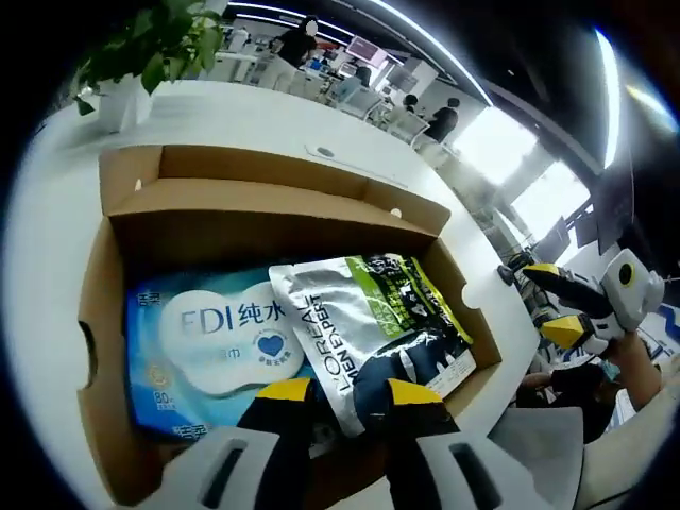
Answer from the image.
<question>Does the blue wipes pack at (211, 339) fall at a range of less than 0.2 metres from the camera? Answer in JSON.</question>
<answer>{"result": true}</answer>
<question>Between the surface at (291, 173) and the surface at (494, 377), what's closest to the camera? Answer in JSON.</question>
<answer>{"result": "surface at (291, 173)"}</answer>
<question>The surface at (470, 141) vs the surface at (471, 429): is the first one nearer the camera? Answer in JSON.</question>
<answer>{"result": false}</answer>
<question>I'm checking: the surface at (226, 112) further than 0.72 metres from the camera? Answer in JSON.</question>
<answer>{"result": false}</answer>
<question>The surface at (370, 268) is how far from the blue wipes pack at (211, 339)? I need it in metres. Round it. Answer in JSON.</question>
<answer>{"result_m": 0.13}</answer>
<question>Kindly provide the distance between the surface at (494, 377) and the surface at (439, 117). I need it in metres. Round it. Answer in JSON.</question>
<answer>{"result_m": 3.36}</answer>
